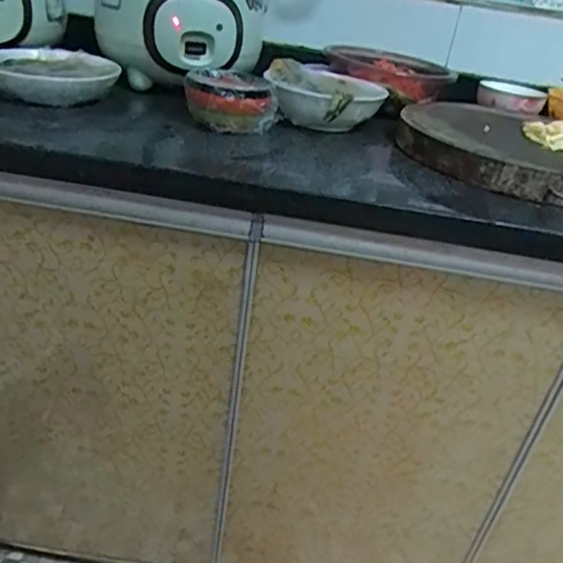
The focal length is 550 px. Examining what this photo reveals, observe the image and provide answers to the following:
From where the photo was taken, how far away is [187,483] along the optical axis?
87.1 centimetres

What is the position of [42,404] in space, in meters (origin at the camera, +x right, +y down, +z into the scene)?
(-0.354, 0.182, 0.820)

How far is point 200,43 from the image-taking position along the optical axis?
78.9 cm

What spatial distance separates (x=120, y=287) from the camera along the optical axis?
27.67 inches

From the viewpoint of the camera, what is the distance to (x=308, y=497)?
85.9 cm

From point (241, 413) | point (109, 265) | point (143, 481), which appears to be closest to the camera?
point (109, 265)

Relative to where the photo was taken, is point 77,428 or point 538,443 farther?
point 77,428

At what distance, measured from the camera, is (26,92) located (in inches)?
29.81

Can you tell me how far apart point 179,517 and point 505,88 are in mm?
927

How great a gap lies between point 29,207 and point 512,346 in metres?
0.611

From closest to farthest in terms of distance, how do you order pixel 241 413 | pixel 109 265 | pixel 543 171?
pixel 543 171, pixel 109 265, pixel 241 413

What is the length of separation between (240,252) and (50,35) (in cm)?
57.4

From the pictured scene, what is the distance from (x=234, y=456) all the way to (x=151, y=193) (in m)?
0.415

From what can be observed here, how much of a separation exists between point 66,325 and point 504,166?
0.585m

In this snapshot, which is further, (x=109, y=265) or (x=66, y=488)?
(x=66, y=488)

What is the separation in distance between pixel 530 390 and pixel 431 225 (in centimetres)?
28.2

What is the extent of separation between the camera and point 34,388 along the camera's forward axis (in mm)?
806

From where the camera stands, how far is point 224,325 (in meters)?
0.710

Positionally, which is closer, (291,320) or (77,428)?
(291,320)

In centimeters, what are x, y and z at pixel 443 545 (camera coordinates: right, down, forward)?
(25.5, 41.7, 87.4)

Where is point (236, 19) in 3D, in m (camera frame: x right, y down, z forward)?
(-0.065, -0.379, 0.803)

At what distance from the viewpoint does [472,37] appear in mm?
1007

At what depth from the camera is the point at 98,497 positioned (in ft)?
3.111
